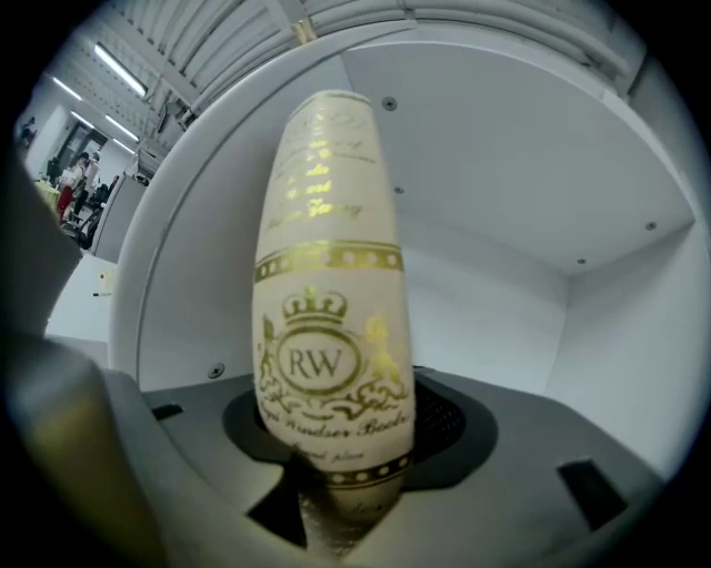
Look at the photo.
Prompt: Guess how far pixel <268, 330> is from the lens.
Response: About 5.6 cm.

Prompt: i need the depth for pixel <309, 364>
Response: About 5.1 cm.

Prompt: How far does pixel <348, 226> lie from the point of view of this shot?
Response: About 6.1 cm.

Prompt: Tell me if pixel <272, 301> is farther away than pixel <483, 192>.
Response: No.

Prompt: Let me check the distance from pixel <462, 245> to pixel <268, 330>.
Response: About 28.7 cm.

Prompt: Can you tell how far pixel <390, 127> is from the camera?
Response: About 14.2 cm.

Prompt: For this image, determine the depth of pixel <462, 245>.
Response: About 24.3 cm.

